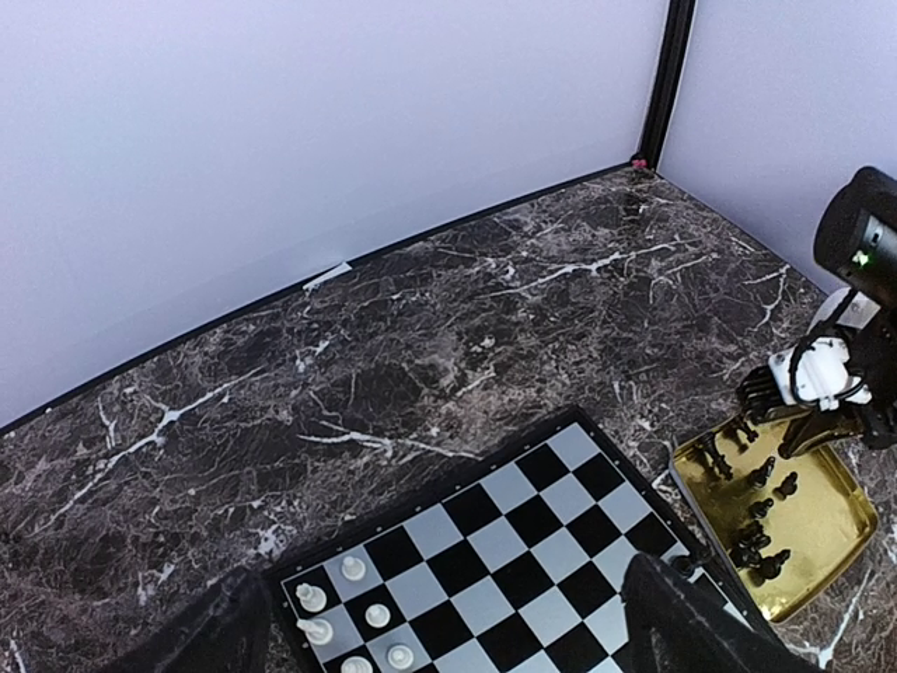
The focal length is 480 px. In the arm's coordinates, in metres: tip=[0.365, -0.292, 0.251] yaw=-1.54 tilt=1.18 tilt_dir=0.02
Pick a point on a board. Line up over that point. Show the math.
Board: at (496, 571)
Where the gripper would land: (439, 670)
Error right in the image ≈ 0.038 m
Error up in the image ≈ 0.067 m
Image right, in the arm's axes = (cos(yaw), sin(yaw)) = (cos(-1.54), sin(-1.54)) = (0.031, -1.000)
Image up, in the arm's axes = (-sin(yaw), cos(yaw)) = (1.000, 0.031)
Move = error right · image right + error up · image up = 0.038 · (0.031, -1.000) + 0.067 · (1.000, 0.031) = (0.068, -0.036) m
Goal = tip + move = (0.365, -0.292) + (0.068, -0.036) = (0.433, -0.328) m
Length of the move = √(0.068² + (-0.036)²) = 0.077 m
Lined up before the move (within 0.02 m)? 0.077 ≥ 0.02, so no
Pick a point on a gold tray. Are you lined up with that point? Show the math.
Gold tray: at (827, 522)
Where the gripper would land: (439, 670)
Error right in the image ≈ 0.344 m
Error up in the image ≈ 0.067 m
Image right, in the arm's axes = (cos(yaw), sin(yaw)) = (cos(-1.54), sin(-1.54)) = (0.031, -1.000)
Image up, in the arm's axes = (-sin(yaw), cos(yaw)) = (1.000, 0.031)
Move = error right · image right + error up · image up = 0.344 · (0.031, -1.000) + 0.067 · (1.000, 0.031) = (0.078, -0.342) m
Goal = tip + move = (0.365, -0.292) + (0.078, -0.342) = (0.443, -0.634) m
Length of the move = √(0.078² + (-0.342)²) = 0.351 m
Lined up (within 0.02 m)? 0.351 ≥ 0.02, so no
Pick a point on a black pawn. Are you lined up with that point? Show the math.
Black pawn: at (758, 511)
Where the gripper would land: (439, 670)
Error right in the image ≈ 0.264 m
Error up in the image ≈ 0.091 m
Image right, in the arm's axes = (cos(yaw), sin(yaw)) = (cos(-1.54), sin(-1.54)) = (0.031, -1.000)
Image up, in the arm's axes = (-sin(yaw), cos(yaw)) = (1.000, 0.031)
Move = error right · image right + error up · image up = 0.264 · (0.031, -1.000) + 0.091 · (1.000, 0.031) = (0.099, -0.261) m
Goal = tip + move = (0.365, -0.292) + (0.099, -0.261) = (0.464, -0.553) m
Length of the move = √(0.099² + (-0.261)²) = 0.279 m
Lined up (within 0.02 m)? 0.279 ≥ 0.02, so no
